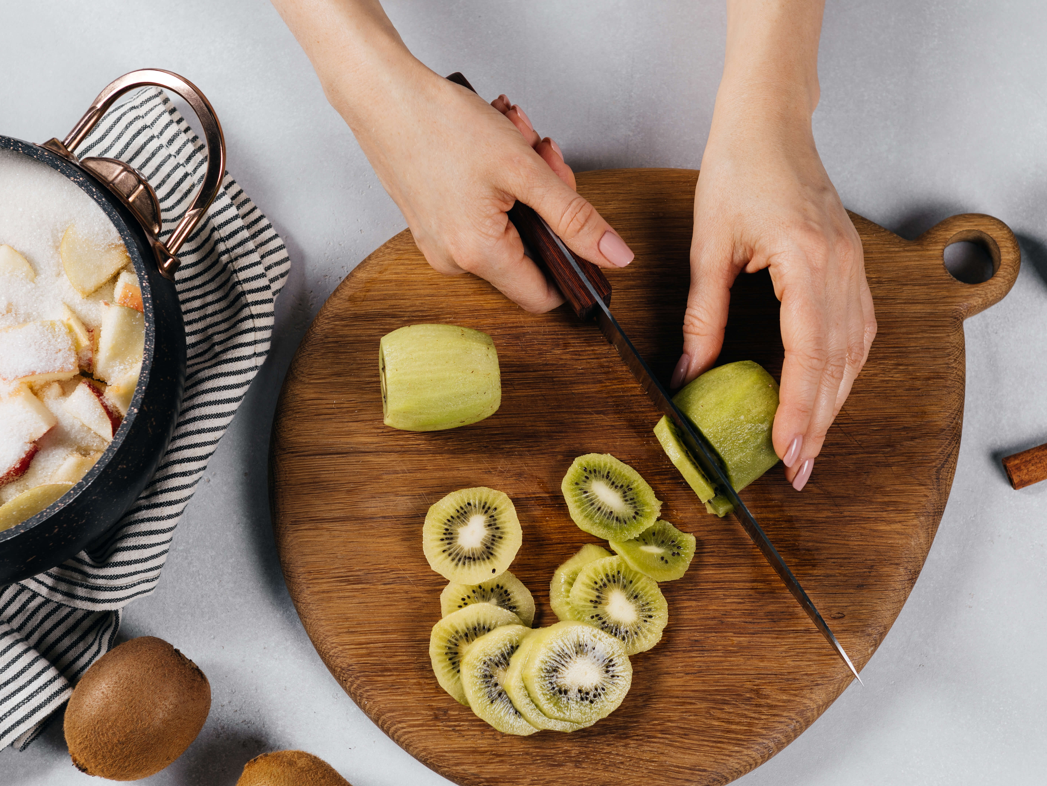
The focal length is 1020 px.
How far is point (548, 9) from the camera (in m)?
0.532
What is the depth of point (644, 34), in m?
0.535
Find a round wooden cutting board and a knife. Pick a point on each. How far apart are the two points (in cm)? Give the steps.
Round wooden cutting board: pixel (582, 409), depth ≈ 46.5 cm
Knife: pixel (596, 307), depth ≈ 44.2 cm
Gap across the image ≈ 4.4 cm
Depth gap = 46.5 - 44.2 = 2.3 cm
Straight-line distance = √(gap across the image² + depth gap²) = √(4.4² + 2.3²) = 5.0 cm
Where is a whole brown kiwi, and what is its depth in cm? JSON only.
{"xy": [135, 710], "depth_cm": 40.5}
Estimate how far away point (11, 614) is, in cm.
44.7
